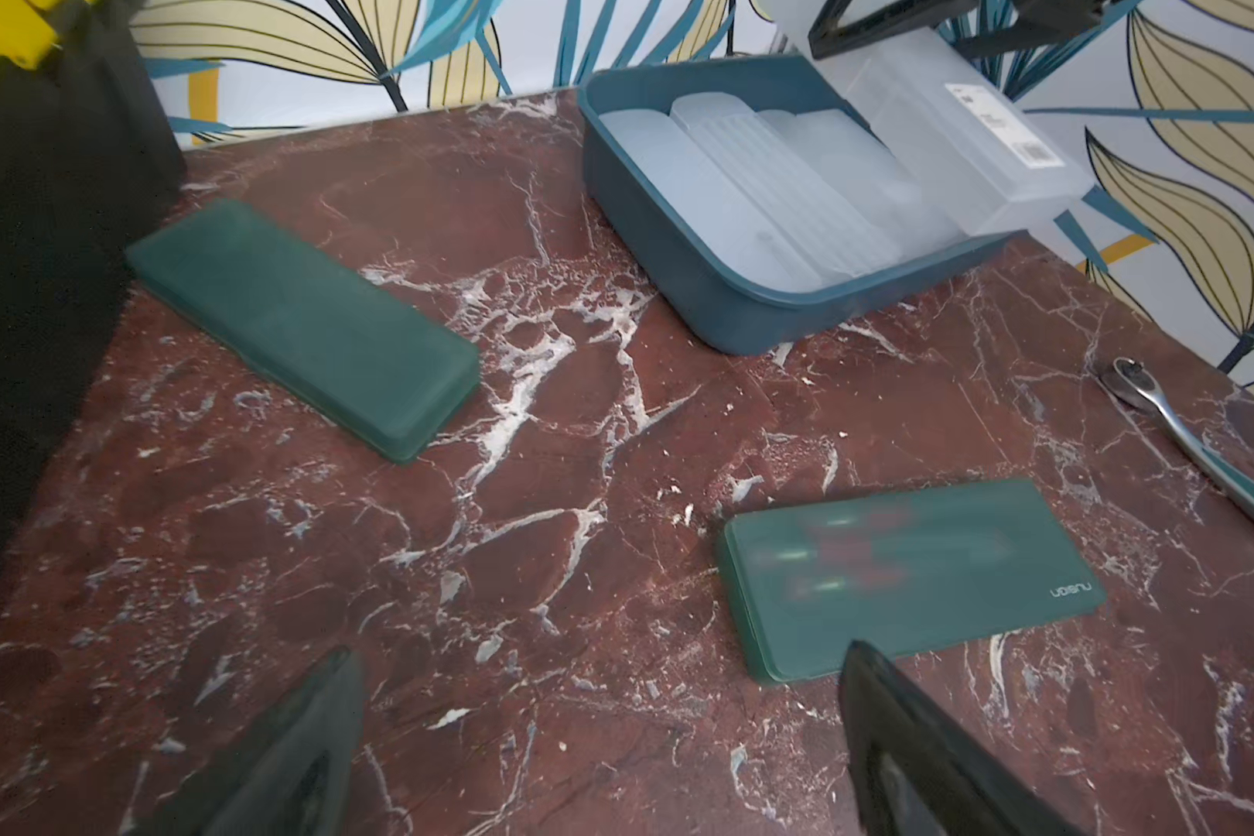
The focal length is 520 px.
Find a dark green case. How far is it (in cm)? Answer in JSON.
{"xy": [317, 330], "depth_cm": 28.0}
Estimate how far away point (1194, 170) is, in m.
0.461
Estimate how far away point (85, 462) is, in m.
0.247
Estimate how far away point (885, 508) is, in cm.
27.7
